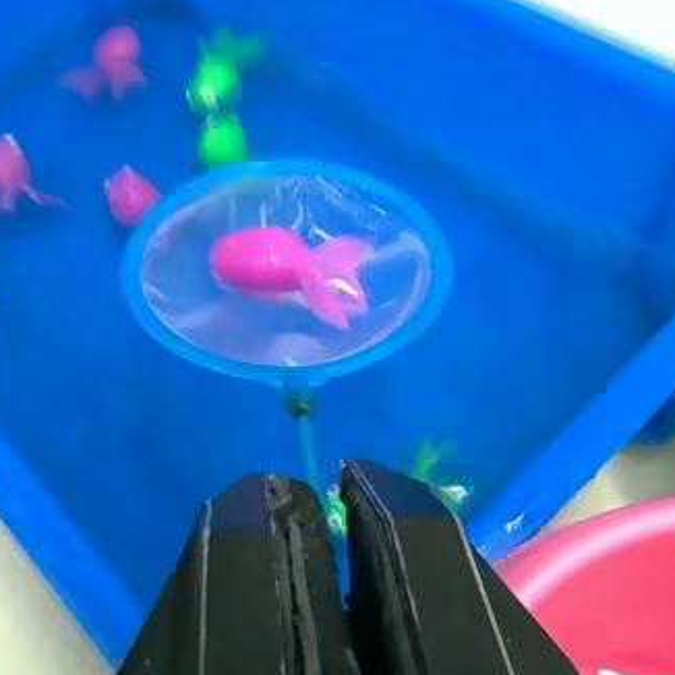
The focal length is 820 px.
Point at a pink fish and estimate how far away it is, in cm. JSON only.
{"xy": [263, 261], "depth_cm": 19.6}
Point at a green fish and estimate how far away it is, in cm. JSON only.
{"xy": [214, 90], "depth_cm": 29.1}
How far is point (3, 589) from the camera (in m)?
0.215
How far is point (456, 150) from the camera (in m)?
0.263
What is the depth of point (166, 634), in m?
0.065
